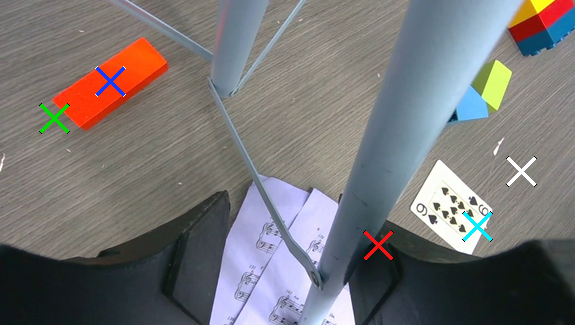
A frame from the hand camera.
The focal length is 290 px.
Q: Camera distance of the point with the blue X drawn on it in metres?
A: Roughly 0.204 m from the viewpoint.
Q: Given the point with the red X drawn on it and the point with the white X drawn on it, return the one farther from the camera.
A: That would be the point with the white X drawn on it.
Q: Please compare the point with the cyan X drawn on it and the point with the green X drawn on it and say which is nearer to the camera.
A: The point with the green X drawn on it is nearer.
